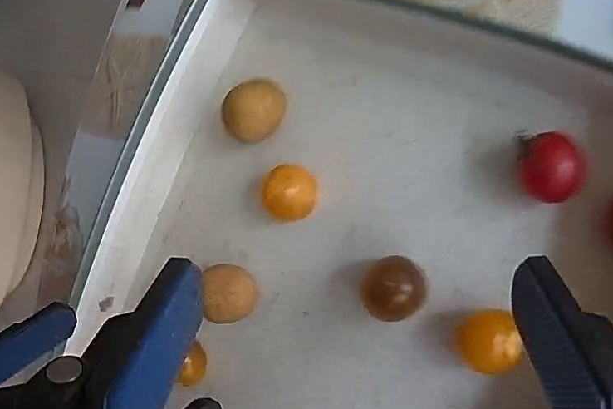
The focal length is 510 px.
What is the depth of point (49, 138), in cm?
116.9
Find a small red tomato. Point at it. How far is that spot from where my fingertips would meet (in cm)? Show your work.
Where the fingertips would meet: pixel (361, 275), depth ≈ 12.9 cm
Small red tomato: pixel (551, 165), depth ≈ 14.8 cm
Forward = object depth - fingertip depth = 14.8 - 12.9 = 1.9 cm
Right of the fingertips ≈ 5.8 cm
Down from the fingertips ≈ -2.7 cm
Straight-line distance = √(forward² + right² + down²) = √(1.9² + 5.8² + (-2.7)²) = 6.7 cm
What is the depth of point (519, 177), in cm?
16.9
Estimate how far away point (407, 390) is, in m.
0.164
